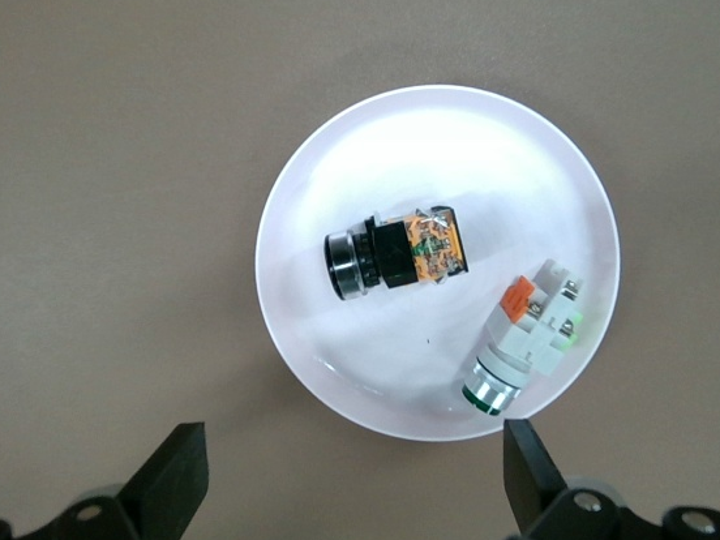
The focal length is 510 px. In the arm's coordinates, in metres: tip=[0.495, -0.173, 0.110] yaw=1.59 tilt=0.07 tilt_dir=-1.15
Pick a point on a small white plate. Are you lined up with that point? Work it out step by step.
Small white plate: pixel (386, 355)
Spot straight below the gripper: (379, 324)
Offset right in the picture: about 0.004 m
Offset up in the picture: about -0.018 m
Picture right, in the arm's axes = (cos(yaw), sin(yaw)) = (cos(1.59), sin(1.59)) = (-0.019, 1.000)
Picture up, in the arm's axes = (-sin(yaw), cos(yaw)) = (-1.000, -0.019)
Move = offset right * picture right + offset up * picture up = 0.004 * (-0.019, 1.000) + (-0.018) * (-1.000, -0.019) = (0.018, 0.004) m
Goal = tip + move = (0.495, -0.173) + (0.018, 0.004) = (0.513, -0.169) m
Length of the move = sqrt(0.018^2 + 0.004^2) = 0.018 m
Lined up (within 0.02 m)? 0.018 < 0.02, so yes
